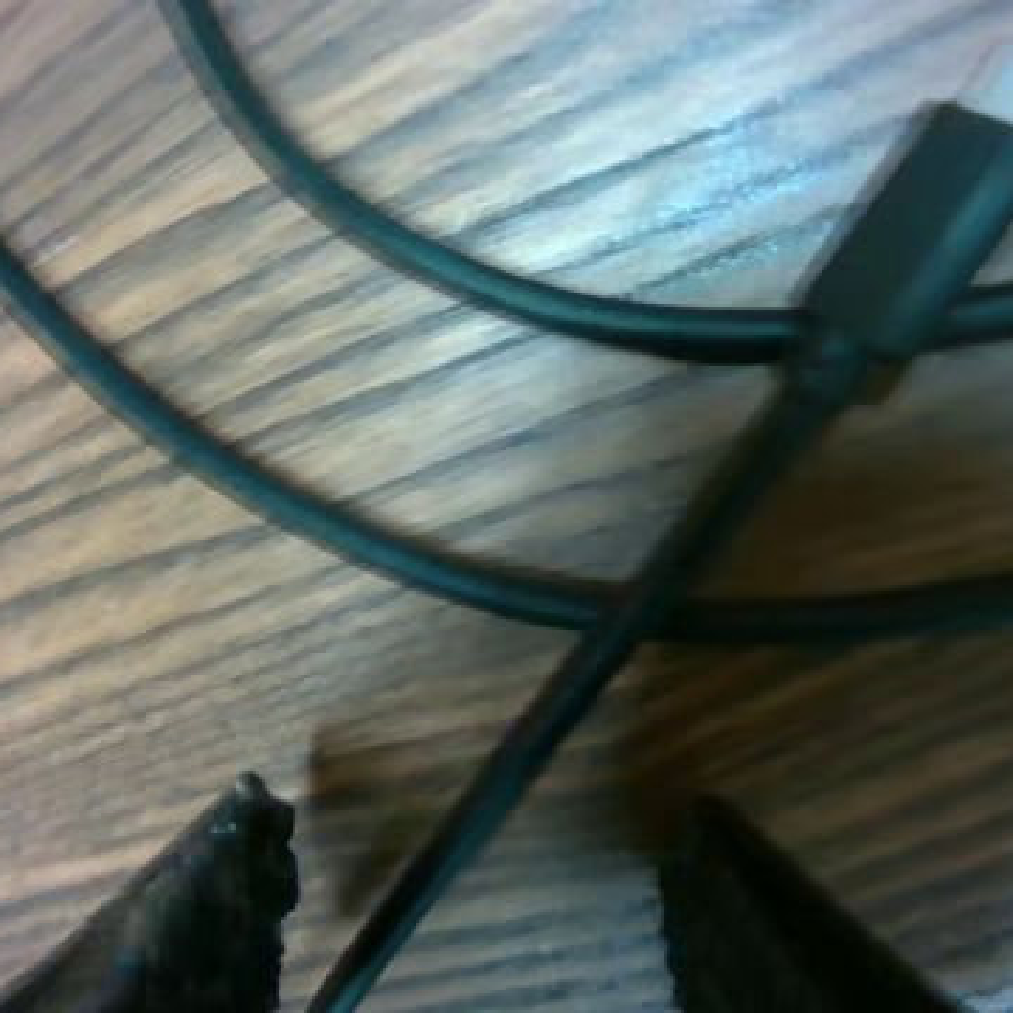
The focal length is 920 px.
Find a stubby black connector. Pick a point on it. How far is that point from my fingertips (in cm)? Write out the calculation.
Where the fingertips would meet: pixel (496, 838), depth ≈ 9.5 cm
Stubby black connector: pixel (921, 237), depth ≈ 7.7 cm
Ahead = object depth - fingertip depth = 7.7 - 9.5 = -1.8 cm
Right of the fingertips ≈ 3.6 cm
Down from the fingertips ≈ -5.7 cm
Total distance = √(ahead² + right² + down²) = √((-1.8)² + 3.6² + (-5.7)²) = 7.0 cm
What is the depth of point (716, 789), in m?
0.098
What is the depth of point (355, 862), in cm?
10.9
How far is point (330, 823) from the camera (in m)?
0.110
